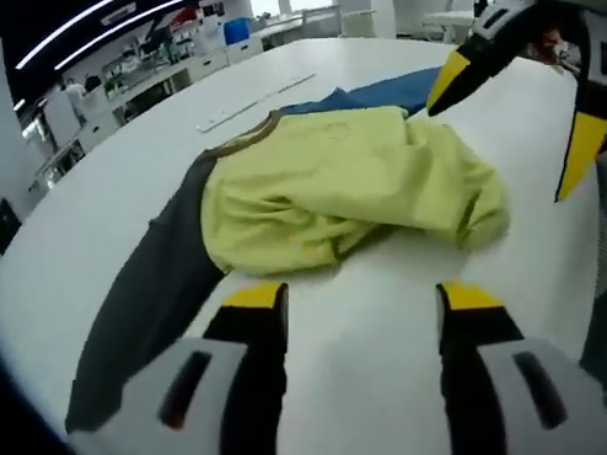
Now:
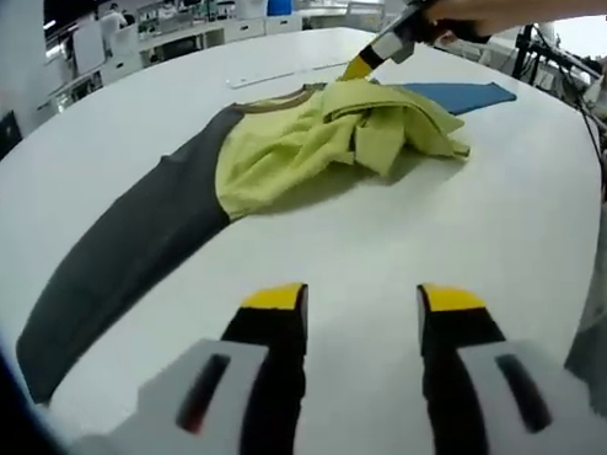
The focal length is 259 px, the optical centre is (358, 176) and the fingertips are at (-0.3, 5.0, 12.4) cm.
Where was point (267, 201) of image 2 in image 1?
[255, 245]
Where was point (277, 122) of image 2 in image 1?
[250, 159]
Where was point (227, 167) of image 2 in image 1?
[211, 220]
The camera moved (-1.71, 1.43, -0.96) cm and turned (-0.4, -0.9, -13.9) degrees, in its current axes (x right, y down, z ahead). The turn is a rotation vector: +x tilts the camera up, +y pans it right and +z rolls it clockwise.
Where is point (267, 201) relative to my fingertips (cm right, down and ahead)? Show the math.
Same point in image 1: (255, 245)
Lens distortion: too large to triangulate
Estimated depth ~ 19.8 cm
Right of the camera ~ -7.4 cm
Down from the camera ~ 2.0 cm
Offset = (right, down, depth) - fingertips = (-7.4, 2.0, 19.8) - (-0.3, 5.0, 12.4) = (-7.1, -3.0, 7.4) cm
Would closing now pinch that exact spot? no
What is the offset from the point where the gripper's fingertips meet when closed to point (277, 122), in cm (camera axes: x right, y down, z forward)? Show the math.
Same point in image 1: (250, 159)
Lens distortion: too large to triangulate
Estimated depth ~ 30.9 cm
Right of the camera ~ -10.3 cm
Down from the camera ~ -6.7 cm
Offset = (right, down, depth) - fingertips = (-10.3, -6.7, 30.9) - (-0.3, 5.0, 12.4) = (-10.0, -11.7, 18.5) cm
Would closing now pinch that exact spot? no
